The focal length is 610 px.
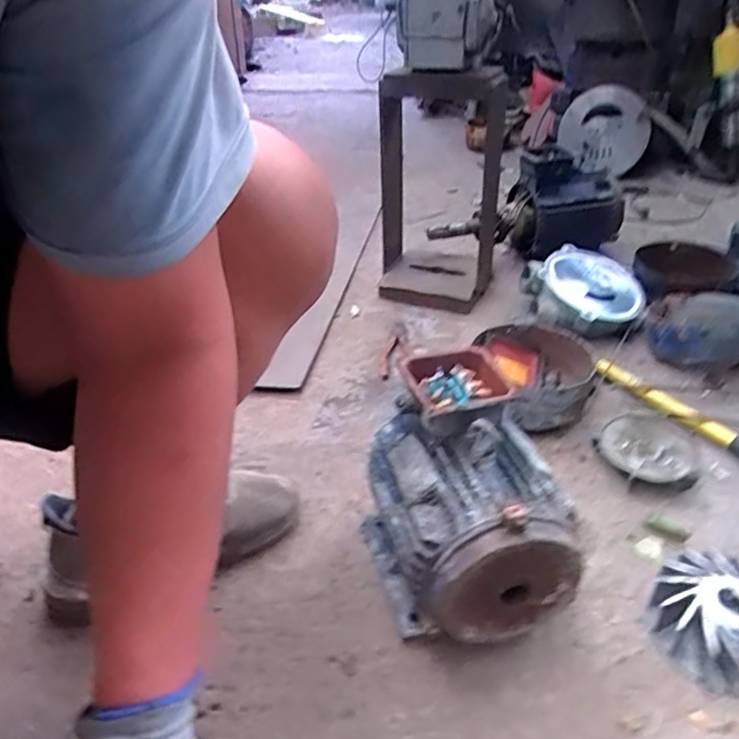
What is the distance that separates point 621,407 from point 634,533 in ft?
0.847

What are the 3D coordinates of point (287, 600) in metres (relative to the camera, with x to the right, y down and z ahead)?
(-0.098, 0.274, 0.725)

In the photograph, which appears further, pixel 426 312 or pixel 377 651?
pixel 426 312

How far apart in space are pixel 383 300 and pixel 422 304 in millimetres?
88

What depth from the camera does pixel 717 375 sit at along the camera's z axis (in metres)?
1.066

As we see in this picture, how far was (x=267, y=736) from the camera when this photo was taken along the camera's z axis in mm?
593

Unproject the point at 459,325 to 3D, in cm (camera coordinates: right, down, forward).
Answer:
(19.2, -9.4, 130.9)

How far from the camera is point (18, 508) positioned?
869mm

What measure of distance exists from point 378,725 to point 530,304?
0.881 meters

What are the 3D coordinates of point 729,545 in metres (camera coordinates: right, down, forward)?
(0.460, 0.225, 0.780)

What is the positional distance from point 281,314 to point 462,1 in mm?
926

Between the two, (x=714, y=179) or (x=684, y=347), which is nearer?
(x=684, y=347)

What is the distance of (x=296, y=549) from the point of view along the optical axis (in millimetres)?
782

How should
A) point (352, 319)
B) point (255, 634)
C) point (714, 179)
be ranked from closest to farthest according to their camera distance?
point (255, 634) < point (352, 319) < point (714, 179)

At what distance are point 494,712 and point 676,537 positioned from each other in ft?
1.103

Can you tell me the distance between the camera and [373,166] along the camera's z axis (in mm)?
1332

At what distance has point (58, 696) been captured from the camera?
25.40 inches

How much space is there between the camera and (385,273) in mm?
1401

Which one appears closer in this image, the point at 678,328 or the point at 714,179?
the point at 678,328

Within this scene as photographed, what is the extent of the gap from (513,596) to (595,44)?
2326 millimetres

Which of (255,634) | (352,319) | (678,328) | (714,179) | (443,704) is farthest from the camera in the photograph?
(714,179)

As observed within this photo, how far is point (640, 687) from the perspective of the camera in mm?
628

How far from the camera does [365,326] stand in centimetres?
129.7
